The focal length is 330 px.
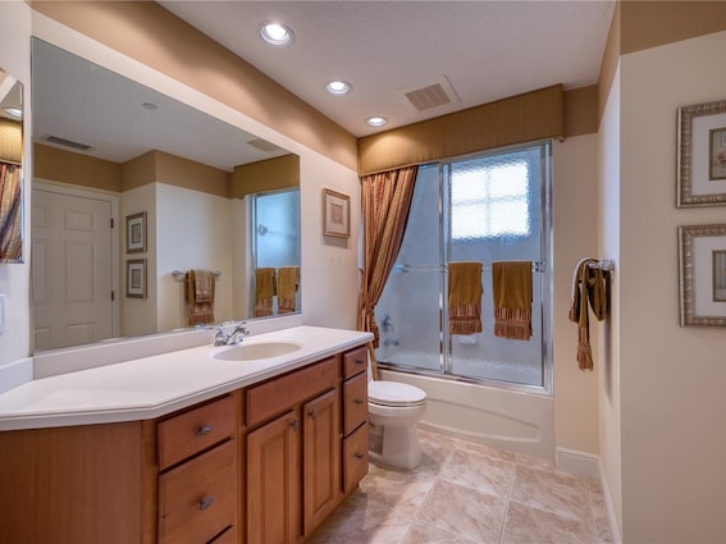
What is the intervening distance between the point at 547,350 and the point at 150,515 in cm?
232

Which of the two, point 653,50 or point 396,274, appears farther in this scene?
point 396,274

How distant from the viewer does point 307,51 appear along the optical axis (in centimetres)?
183

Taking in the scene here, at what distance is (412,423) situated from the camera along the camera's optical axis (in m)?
2.12

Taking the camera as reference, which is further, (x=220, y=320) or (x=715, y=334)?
(x=220, y=320)

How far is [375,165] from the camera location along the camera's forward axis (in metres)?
2.84

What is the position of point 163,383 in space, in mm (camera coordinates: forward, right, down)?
(1090, -656, 366)

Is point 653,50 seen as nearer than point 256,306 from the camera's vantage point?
Yes

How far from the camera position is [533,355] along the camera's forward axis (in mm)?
2378

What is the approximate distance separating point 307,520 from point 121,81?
80.4 inches

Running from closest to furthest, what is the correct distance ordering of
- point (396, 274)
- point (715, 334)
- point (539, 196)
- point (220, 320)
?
point (715, 334), point (220, 320), point (539, 196), point (396, 274)

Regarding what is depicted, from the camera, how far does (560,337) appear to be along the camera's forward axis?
2.16 metres

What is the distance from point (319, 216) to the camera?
2.47 meters

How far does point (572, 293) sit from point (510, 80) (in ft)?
4.54

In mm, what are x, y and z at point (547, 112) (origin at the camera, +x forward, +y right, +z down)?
(2145, 1200, -1042)

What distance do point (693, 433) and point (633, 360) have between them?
0.32 metres

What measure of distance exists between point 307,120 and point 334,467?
2.19 m

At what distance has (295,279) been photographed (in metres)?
2.26

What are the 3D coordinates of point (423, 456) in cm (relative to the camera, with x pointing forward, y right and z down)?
(229, 42, 128)

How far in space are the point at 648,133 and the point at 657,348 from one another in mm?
871

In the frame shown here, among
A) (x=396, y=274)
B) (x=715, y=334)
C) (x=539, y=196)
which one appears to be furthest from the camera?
(x=396, y=274)

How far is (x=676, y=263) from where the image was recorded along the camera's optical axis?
1289mm

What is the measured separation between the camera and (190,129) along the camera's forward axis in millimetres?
1672
